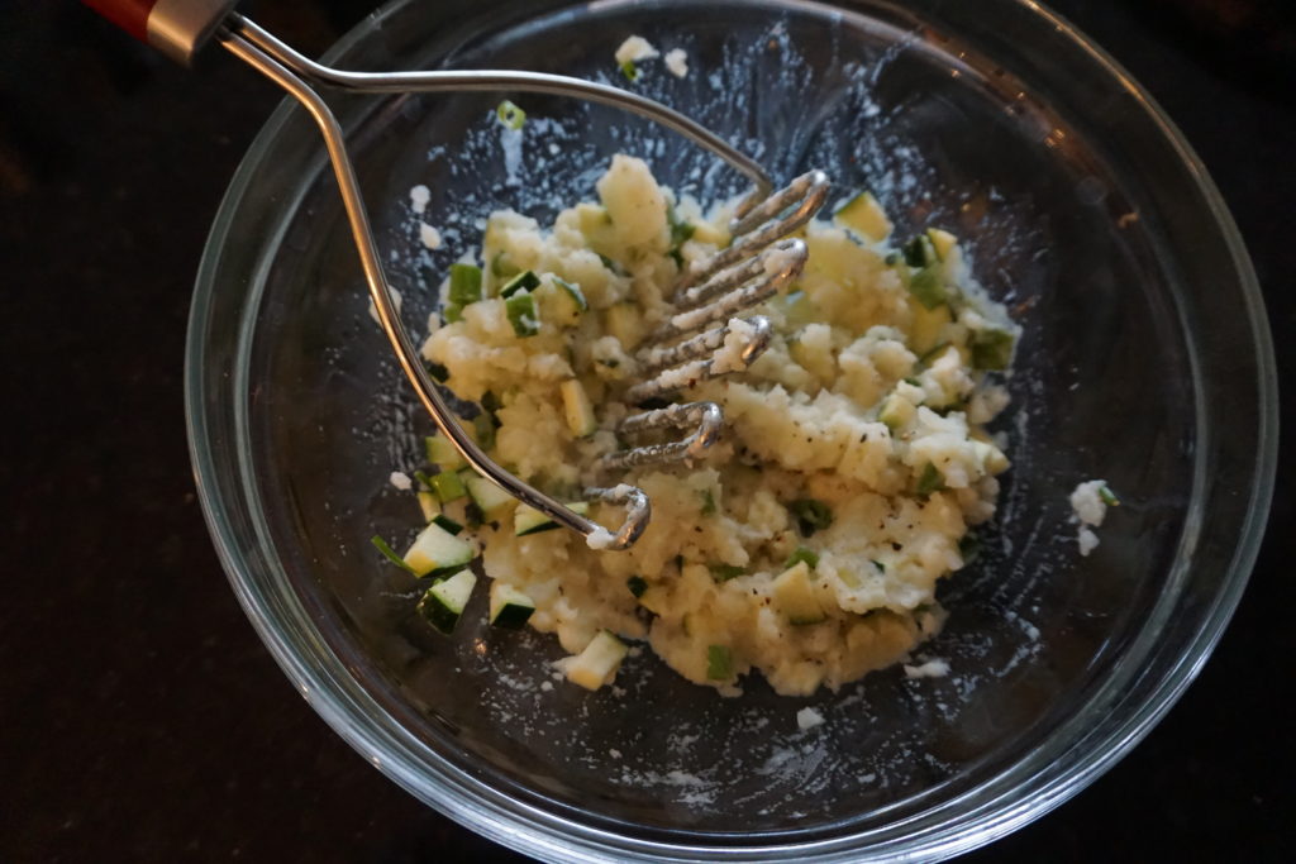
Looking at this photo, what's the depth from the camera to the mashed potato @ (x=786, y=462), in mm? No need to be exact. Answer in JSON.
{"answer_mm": 330}
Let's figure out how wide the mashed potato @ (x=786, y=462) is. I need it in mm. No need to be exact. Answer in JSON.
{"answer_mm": 145}
